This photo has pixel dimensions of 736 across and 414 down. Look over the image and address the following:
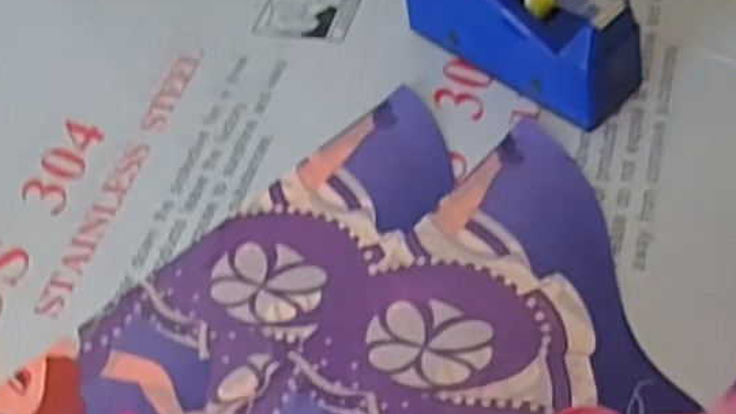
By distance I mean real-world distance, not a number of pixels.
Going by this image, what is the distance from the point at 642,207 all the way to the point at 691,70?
0.158 metres

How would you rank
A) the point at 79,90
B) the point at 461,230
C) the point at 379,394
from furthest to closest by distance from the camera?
the point at 79,90 > the point at 461,230 > the point at 379,394

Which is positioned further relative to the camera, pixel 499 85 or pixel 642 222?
pixel 499 85

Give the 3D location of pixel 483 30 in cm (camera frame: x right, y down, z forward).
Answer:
(9.4, -14.3, 73.4)

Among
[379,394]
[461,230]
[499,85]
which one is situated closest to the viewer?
[379,394]

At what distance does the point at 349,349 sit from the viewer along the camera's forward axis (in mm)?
634

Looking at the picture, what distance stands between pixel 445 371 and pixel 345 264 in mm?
118

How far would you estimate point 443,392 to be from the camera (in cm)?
59.9

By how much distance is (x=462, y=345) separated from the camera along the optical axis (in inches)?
24.28

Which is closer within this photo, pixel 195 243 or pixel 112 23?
pixel 195 243

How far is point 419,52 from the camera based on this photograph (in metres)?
0.802

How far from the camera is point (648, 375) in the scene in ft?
1.872

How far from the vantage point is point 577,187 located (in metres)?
0.679

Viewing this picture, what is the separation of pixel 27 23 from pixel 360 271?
0.467 m

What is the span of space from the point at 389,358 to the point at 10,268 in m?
0.317

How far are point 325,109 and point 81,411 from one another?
0.995ft

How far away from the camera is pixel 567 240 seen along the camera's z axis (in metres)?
0.652

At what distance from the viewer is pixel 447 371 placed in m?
0.607

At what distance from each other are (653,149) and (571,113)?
70 millimetres

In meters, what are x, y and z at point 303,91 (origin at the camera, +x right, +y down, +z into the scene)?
(-0.054, -0.099, 0.798)

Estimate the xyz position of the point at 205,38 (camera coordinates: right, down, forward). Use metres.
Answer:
(-0.147, -0.154, 0.863)

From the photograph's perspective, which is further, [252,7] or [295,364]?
[252,7]

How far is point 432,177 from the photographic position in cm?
71.2
